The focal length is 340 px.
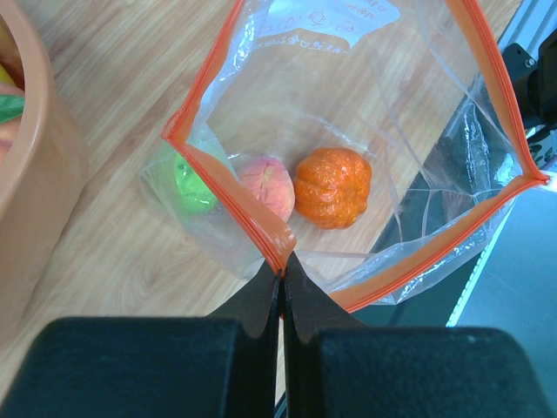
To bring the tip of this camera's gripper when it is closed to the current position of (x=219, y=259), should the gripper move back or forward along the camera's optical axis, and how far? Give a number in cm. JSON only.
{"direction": "forward", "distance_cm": 17.8}

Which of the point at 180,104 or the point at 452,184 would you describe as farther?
the point at 452,184

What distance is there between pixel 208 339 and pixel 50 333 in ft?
0.05

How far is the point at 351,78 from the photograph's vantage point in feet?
1.28

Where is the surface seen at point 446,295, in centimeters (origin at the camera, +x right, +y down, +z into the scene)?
(19.1, 9.9, 39.7)

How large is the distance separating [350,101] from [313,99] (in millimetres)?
45

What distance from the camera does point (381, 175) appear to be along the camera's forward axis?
1.289 ft

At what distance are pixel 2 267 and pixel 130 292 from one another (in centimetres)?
14.1

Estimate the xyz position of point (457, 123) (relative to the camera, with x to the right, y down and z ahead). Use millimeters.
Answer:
(216, -110, 421)

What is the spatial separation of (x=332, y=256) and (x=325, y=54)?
0.23m

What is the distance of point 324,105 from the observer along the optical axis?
1.242 feet

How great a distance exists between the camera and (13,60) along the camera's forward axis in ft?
0.74

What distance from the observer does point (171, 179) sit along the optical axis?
306 millimetres

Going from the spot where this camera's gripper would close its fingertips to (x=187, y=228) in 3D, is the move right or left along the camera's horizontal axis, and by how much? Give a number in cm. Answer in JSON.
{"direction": "left", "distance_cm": 8.9}

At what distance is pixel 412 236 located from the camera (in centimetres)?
39.3

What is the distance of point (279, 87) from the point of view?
363 mm

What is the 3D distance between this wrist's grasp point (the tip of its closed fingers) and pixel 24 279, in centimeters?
19.6

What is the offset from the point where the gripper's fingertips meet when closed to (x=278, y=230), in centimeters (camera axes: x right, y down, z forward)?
(-0.1, -1.4, -3.0)

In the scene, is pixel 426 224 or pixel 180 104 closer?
pixel 180 104

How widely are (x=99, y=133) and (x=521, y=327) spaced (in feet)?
1.75

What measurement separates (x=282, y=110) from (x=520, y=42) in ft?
1.20

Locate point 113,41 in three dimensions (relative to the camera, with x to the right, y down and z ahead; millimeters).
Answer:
(-164, -163, 322)

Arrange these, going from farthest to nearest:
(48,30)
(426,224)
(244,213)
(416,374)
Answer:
(426,224)
(48,30)
(244,213)
(416,374)

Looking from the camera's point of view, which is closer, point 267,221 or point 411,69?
point 267,221

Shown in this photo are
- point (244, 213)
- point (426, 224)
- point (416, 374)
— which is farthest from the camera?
point (426, 224)

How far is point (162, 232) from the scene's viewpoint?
32.2cm

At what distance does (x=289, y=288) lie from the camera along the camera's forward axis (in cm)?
9.8
